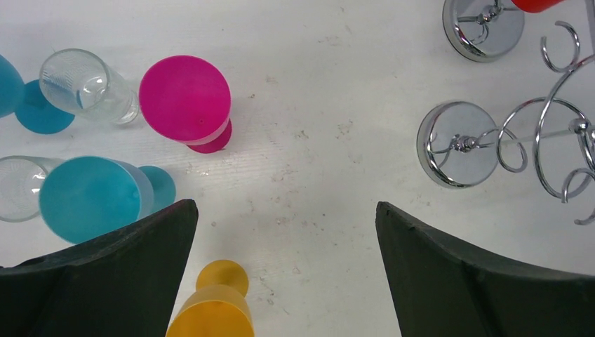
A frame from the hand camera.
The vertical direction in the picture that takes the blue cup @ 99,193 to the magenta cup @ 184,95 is up.
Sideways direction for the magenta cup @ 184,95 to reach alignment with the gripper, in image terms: right.
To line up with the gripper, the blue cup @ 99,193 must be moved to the right in this image.
